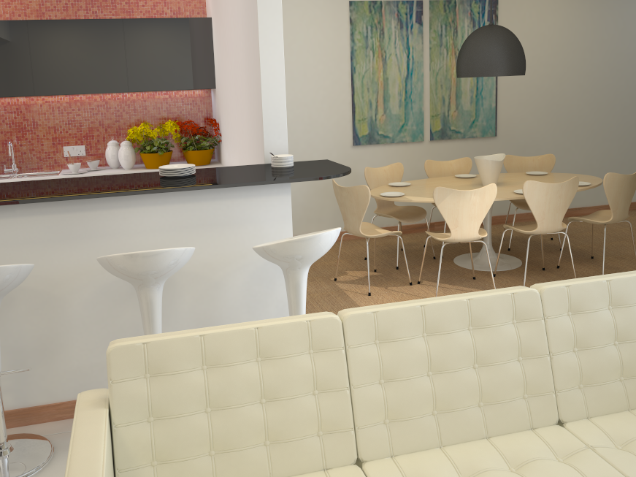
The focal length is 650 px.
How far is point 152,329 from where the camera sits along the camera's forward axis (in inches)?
123

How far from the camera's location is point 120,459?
2.04m

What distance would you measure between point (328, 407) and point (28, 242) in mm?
1889

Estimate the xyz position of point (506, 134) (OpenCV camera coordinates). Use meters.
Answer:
(2.16, -1.20, 7.39)

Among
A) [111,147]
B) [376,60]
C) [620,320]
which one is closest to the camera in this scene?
[620,320]

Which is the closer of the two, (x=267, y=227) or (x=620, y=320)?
(x=620, y=320)

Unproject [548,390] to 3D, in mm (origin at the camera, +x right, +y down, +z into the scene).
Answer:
(847, 555, 2453)

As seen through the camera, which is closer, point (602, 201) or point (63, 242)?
point (63, 242)

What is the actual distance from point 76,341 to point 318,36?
4260mm

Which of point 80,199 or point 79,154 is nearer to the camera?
point 80,199

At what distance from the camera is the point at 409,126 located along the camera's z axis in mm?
7013

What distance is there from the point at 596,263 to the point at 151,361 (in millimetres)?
4954

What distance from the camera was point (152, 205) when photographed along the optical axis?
338 cm

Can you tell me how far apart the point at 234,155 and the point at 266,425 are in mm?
3458

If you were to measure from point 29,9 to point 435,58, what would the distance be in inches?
162

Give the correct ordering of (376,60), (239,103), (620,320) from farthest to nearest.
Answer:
(376,60) → (239,103) → (620,320)

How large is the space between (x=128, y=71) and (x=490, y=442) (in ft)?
15.4

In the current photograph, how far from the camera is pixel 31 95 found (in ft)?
18.3

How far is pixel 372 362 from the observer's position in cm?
228

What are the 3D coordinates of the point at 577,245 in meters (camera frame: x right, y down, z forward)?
(2.61, 0.06, 6.61)

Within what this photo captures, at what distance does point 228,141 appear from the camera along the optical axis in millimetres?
5573

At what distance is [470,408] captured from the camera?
7.79ft

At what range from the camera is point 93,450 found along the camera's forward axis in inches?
71.5
